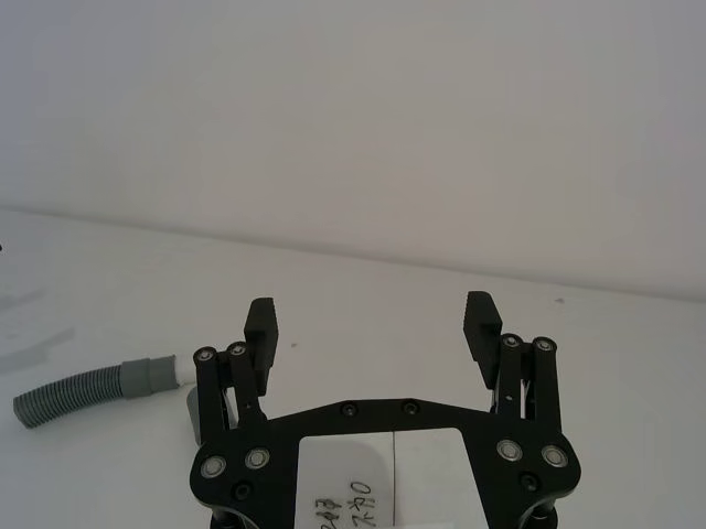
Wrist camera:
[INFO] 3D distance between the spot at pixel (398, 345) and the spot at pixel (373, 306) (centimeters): 5
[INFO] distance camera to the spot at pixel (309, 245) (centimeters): 48
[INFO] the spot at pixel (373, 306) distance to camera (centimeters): 39
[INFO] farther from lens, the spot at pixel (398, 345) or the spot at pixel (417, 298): spot at pixel (417, 298)
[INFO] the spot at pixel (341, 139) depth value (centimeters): 41
